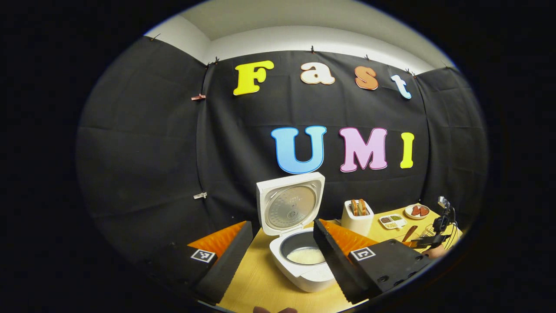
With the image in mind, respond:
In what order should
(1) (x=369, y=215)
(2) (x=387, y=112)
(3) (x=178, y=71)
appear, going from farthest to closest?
(2) (x=387, y=112) > (3) (x=178, y=71) > (1) (x=369, y=215)

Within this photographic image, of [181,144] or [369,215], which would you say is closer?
[369,215]

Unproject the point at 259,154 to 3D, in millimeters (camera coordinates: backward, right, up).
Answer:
(-849, -114, 30)

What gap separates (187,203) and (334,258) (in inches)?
34.50

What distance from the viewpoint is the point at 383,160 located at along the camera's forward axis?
0.732 meters

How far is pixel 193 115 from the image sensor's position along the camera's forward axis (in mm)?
767

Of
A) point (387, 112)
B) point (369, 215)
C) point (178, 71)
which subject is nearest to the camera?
point (369, 215)

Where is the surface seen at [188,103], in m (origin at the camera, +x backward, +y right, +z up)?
(-0.704, -0.590, 0.410)

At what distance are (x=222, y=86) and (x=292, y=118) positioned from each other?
0.586 metres

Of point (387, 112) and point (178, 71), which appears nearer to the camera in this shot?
point (178, 71)

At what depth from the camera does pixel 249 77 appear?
2.635 ft

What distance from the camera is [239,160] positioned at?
0.845 m

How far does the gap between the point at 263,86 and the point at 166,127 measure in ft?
2.206

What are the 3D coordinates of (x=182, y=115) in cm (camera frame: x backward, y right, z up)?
(-67.4, -59.3, 30.2)

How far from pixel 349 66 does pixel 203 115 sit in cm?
115.8

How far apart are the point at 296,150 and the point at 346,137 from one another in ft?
1.085

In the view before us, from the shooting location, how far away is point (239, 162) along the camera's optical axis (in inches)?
33.35

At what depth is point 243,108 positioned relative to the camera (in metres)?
0.833

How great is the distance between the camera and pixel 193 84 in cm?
71.3

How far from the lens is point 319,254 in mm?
409

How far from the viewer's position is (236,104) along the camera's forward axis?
835 mm

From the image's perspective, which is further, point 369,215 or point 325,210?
point 325,210

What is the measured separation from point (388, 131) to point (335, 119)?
41.0 centimetres
